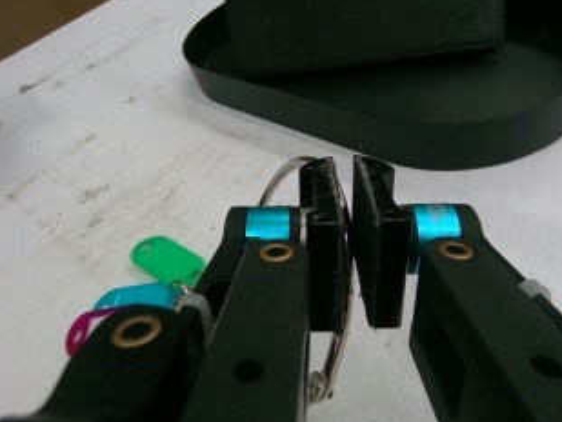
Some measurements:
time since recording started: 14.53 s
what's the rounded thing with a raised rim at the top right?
a black tray

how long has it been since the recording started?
it's been 14.53 s since the recording started.

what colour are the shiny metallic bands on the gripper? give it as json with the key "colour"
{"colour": "blue"}

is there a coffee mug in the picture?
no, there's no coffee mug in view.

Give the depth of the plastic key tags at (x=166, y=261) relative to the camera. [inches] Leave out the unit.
8.0

